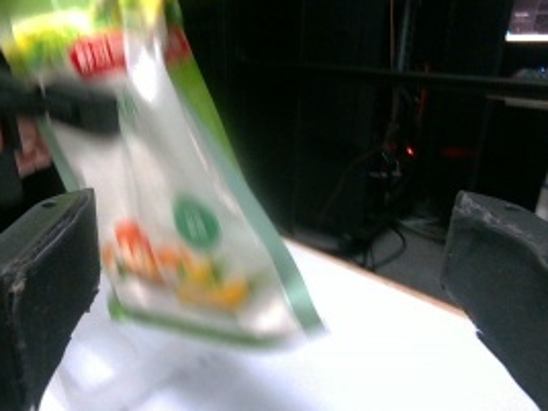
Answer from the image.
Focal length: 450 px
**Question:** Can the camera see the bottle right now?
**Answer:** No.

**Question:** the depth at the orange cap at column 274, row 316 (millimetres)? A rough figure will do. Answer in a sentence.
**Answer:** This image doesn't seem to have an orange cap in it.

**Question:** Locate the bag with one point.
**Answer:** column 172, row 187

